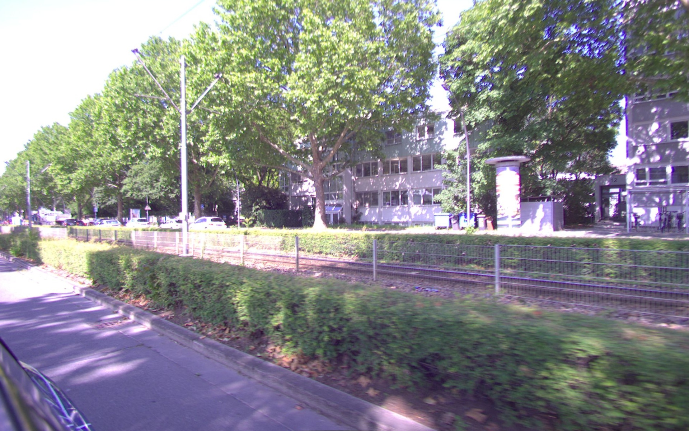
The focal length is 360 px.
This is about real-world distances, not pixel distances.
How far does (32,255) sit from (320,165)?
21.0m

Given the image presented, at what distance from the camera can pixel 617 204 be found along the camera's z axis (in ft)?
112

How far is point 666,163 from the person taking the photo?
24.1 metres

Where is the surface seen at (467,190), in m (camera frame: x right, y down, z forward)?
(8.78, -1.56, 24.48)

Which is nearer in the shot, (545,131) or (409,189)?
(545,131)

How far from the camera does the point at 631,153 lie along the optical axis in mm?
25170

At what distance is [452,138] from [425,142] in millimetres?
2828

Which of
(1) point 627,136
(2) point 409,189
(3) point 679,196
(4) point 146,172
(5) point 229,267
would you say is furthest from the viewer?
(4) point 146,172

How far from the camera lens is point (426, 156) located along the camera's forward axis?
125ft

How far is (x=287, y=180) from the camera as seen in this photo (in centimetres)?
5118

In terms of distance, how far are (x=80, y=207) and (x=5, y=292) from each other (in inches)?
3420

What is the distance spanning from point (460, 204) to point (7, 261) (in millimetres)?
24183

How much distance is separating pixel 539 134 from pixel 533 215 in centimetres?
480

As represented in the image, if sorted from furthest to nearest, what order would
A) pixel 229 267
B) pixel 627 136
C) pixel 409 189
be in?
pixel 409 189, pixel 627 136, pixel 229 267

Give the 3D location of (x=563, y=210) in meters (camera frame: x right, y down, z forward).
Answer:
(15.17, -0.25, 24.18)

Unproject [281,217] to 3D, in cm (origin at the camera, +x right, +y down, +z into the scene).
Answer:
(-614, 37, 3841)

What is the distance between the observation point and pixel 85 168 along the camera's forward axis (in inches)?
2136

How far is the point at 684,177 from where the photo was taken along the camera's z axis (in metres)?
27.7

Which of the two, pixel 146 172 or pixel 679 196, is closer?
pixel 679 196

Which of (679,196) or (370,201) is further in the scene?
(370,201)

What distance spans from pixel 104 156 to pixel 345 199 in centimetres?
3969

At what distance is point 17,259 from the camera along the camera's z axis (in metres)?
13.1

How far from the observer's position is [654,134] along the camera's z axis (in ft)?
80.2
